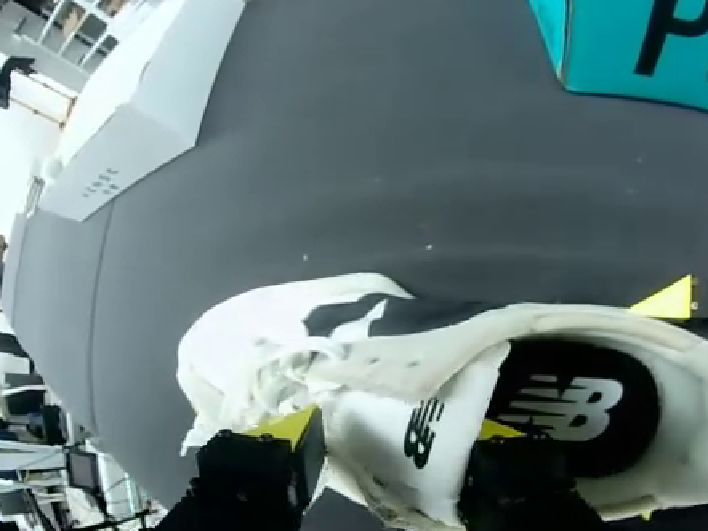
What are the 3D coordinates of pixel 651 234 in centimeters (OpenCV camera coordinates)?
(17.1, -2.1, 13.9)

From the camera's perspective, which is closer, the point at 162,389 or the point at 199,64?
the point at 162,389

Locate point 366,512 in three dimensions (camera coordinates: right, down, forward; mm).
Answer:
(4, 160, 176)

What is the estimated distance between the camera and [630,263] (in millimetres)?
143

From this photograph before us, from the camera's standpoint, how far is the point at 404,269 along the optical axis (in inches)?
7.87

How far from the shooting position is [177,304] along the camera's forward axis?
0.937 ft

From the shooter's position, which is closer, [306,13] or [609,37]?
[609,37]

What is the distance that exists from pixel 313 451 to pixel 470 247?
0.459ft

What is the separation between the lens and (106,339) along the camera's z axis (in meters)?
0.348

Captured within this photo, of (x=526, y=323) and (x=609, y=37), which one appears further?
(x=609, y=37)

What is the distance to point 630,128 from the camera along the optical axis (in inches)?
6.03

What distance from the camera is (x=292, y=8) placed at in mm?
330

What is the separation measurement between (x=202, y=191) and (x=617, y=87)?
357mm

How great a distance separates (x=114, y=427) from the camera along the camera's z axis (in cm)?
31.9

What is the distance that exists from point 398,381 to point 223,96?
36.6cm

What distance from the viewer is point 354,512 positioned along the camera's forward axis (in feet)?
0.589

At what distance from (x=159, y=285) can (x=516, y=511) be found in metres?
0.345

